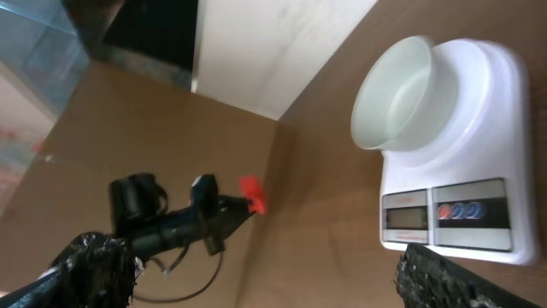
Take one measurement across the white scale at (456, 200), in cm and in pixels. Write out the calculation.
True size ≈ 20.6 cm
Edges: (459, 39), (459, 257)
Size in pixels = 257 - 39 = 218 px
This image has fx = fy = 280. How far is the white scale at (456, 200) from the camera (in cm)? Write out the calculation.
Distance from the camera = focal length · true size / size in pixels = 280 · 20.6 / 218 = 26.5 cm
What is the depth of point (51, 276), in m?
0.065
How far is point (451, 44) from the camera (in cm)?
28.3
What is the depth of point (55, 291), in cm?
6.1
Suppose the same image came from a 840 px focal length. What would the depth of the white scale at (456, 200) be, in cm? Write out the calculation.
Distance from the camera = focal length · true size / size in pixels = 840 · 20.6 / 218 = 79.4 cm
